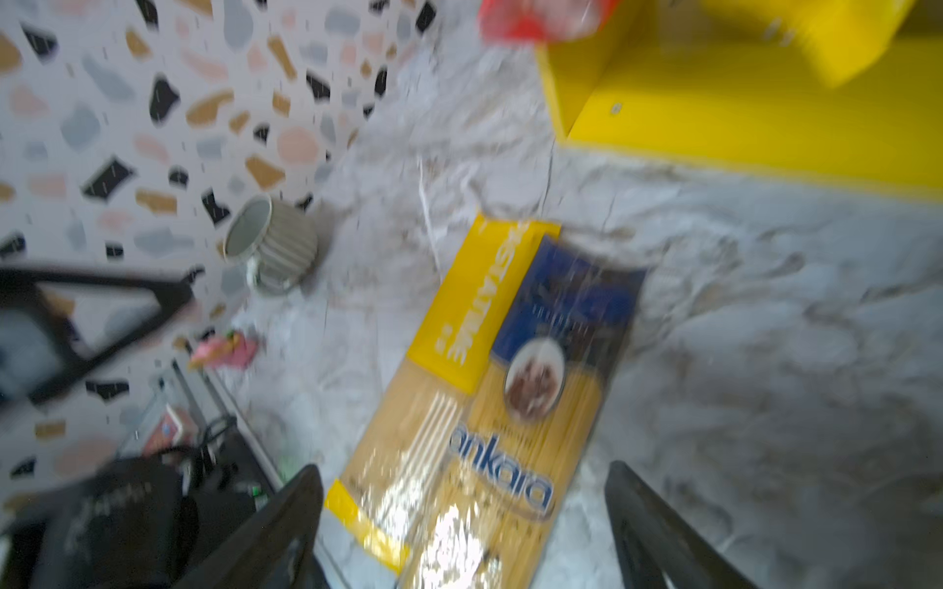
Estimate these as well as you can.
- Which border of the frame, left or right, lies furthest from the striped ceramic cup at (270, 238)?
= right
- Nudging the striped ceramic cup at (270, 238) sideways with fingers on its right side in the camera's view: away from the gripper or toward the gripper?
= away from the gripper
